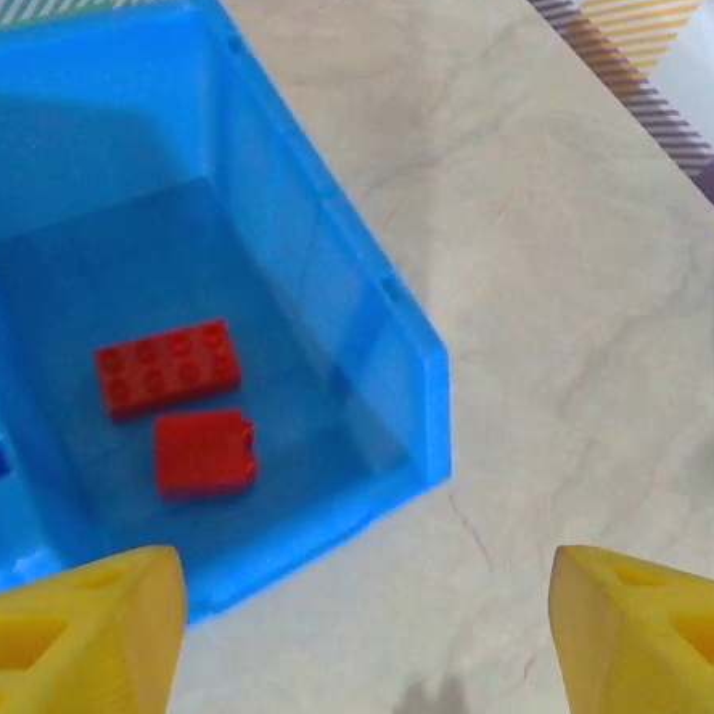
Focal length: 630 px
Question: As seen in the picture, which way should the gripper move horizontally to make room between itself and the red lego at (188, 364)?
Answer: Right

Question: Where the red lego at (188, 364) currently is, that's where the blue tray at (77, 187) should go; what's the move in the camera's left/right, up/down and forward/back directions?
Answer: 6.7 cm right, 9.2 cm down, 3.0 cm back

